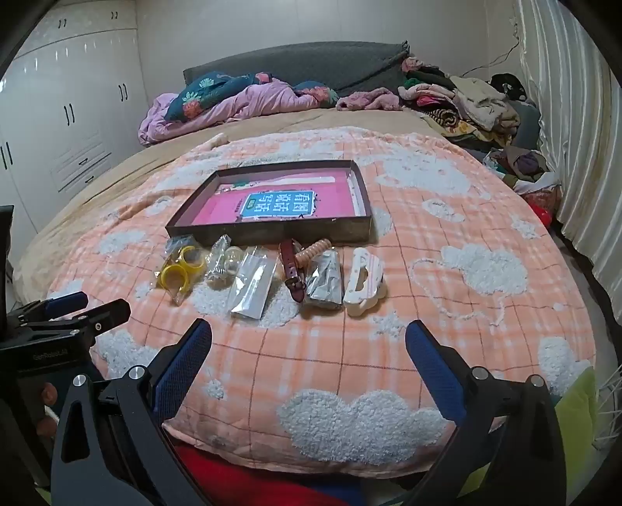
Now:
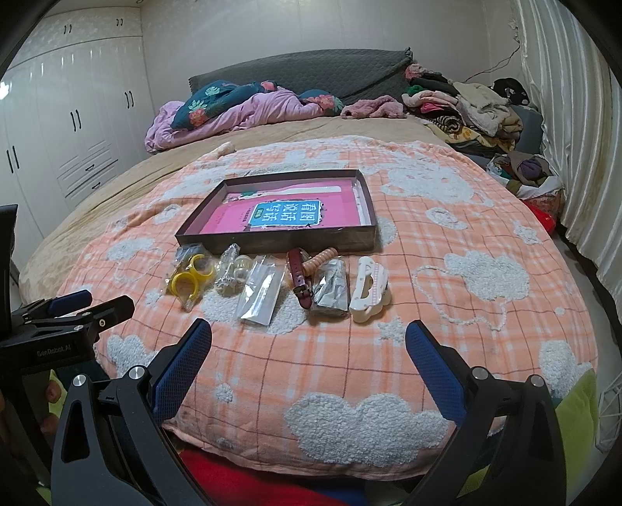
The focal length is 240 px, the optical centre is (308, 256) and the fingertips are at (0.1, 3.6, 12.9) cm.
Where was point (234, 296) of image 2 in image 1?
[225, 288]
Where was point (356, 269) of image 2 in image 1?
[351, 261]
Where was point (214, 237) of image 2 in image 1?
[205, 228]
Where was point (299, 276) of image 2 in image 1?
[291, 268]
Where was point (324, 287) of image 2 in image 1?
[317, 279]
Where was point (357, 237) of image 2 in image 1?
[352, 228]
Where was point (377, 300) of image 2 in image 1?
[372, 293]
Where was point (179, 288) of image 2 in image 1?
[169, 281]
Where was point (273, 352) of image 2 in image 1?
[265, 346]
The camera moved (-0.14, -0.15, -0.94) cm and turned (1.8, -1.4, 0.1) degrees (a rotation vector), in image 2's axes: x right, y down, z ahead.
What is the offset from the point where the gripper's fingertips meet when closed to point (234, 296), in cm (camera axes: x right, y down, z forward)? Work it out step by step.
In image 1: (225, 288)
Lens distortion: small
Without the rotation = (225, 288) rotated by (-1.8, 1.4, -0.1) degrees = (231, 296)
Shift in x = 231 - 234 = -3 px, too small to triangulate
Depth ~ 29.0 cm
Right of the camera ~ -9.3 cm
Down from the camera ~ 5.0 cm
From the fingertips = (right, down, depth) - fingertips = (-9.3, 5.0, 29.0) - (0.1, 3.6, 12.9) = (-9.4, 1.4, 16.1) cm
Would closing now pinch that exact spot? no
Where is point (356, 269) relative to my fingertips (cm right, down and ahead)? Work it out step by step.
In image 1: (351, 261)
Lens distortion: small
Without the rotation = (351, 261) rotated by (-1.8, 1.4, -0.1) degrees = (357, 269)
Shift in x = 357 - 356 = 1 px, too small to triangulate
Depth ~ 30.2 cm
Right of the camera ~ 6.1 cm
Down from the camera ~ 1.8 cm
From the fingertips = (right, down, depth) - fingertips = (6.1, 1.8, 30.2) - (0.1, 3.6, 12.9) = (6.0, -1.8, 17.3) cm
Would closing now pinch that exact spot? no
